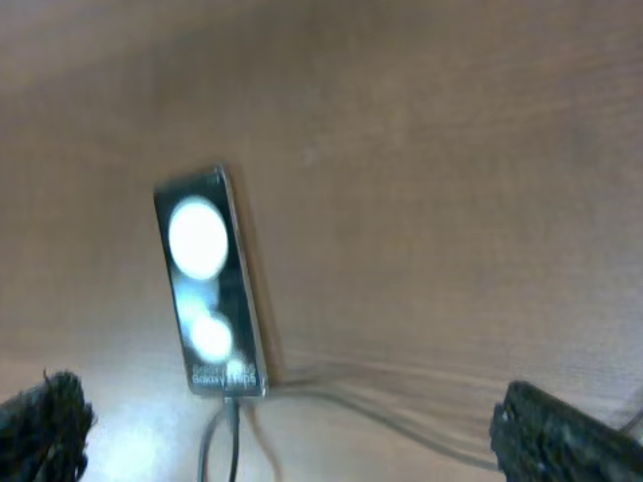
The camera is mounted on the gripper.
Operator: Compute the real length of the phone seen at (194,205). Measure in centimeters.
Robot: 17.0 centimeters
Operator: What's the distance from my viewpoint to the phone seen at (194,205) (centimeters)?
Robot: 33.0 centimeters
